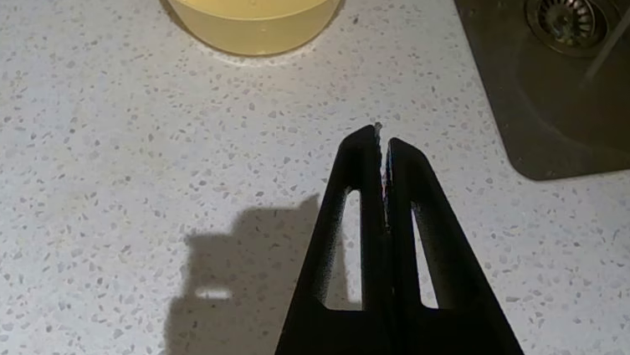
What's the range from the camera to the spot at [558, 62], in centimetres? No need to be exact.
59 cm
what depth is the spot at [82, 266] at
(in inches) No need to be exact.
11 in
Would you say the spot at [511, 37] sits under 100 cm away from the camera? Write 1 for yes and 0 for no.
1
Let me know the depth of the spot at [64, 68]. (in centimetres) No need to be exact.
32 cm
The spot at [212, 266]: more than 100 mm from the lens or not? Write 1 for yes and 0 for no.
1
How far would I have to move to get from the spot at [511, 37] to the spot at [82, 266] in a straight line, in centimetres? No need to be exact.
52 cm
